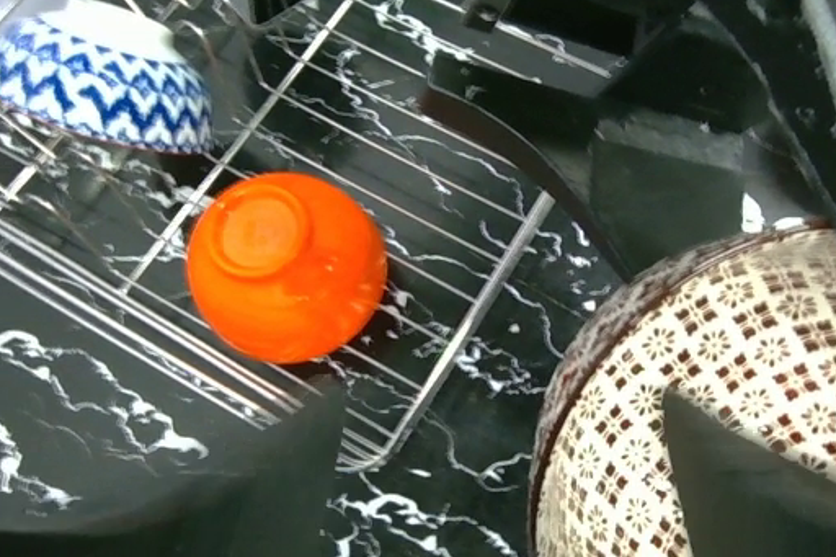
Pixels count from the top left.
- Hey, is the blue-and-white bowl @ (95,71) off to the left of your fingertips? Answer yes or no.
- Yes.
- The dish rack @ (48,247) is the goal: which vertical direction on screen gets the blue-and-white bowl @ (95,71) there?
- Down.
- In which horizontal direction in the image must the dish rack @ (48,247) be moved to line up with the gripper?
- Right.
